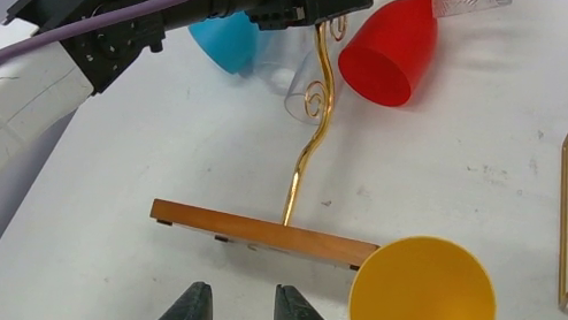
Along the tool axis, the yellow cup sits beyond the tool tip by 4 inches.
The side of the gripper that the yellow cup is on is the right.
